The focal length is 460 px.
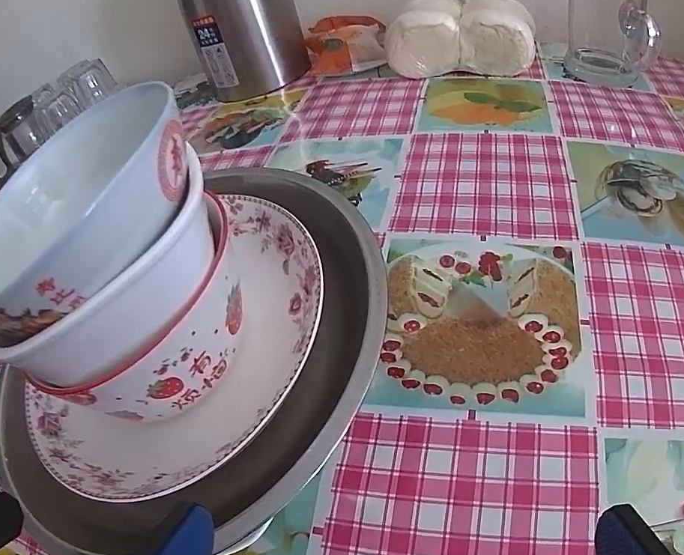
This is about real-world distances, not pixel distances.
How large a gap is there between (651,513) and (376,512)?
0.127 m

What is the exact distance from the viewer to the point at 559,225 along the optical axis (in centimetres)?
27.4

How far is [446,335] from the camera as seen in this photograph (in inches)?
9.43

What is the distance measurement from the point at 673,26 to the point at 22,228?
69.9cm

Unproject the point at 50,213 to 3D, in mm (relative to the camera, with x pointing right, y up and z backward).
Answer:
(-134, 36, -181)

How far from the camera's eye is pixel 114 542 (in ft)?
0.484

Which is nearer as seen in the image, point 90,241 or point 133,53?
point 90,241

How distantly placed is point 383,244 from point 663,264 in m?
0.179

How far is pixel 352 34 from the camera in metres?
0.475

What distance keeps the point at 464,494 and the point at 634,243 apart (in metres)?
0.193

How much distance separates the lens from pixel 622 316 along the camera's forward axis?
8.67 inches

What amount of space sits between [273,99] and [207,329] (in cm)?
39.3

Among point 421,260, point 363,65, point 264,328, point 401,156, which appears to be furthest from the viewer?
point 363,65

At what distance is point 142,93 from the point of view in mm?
167

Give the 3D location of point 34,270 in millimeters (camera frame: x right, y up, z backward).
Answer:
(-86, 7, -108)

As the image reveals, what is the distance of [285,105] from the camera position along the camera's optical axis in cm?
47.7

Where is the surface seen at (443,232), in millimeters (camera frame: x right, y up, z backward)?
(64, 30, -289)

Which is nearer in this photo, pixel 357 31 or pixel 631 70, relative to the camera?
pixel 631 70

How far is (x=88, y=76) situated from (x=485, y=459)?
748 mm

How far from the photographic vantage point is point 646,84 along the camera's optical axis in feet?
1.290

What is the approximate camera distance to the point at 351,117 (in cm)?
41.7

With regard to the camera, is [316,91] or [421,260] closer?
[421,260]

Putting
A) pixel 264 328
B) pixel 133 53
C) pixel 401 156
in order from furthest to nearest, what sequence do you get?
pixel 133 53 → pixel 401 156 → pixel 264 328
